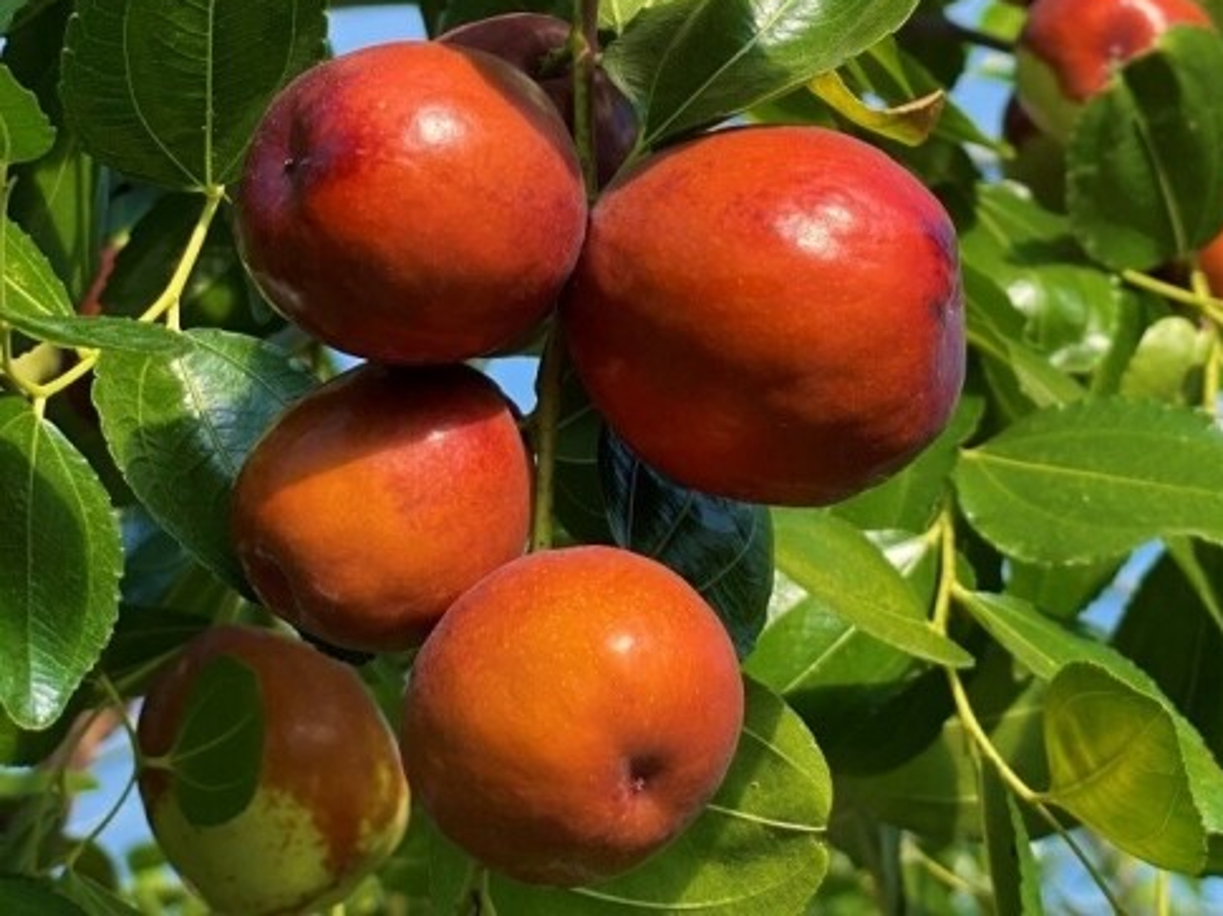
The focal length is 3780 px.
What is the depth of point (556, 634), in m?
0.373
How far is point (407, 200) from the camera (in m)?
0.380
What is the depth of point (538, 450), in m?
0.399
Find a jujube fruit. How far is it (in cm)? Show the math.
Location: (770, 314)
Edges: (578, 268), (962, 359)
Span in pixels = √((962 - 578)² + (359 - 268)²) = 395 px
Physical span ≈ 4.0 cm
Depth = focal length · physical span / span in pixels = 3780 · 4.0 / 395 = 38.3 cm
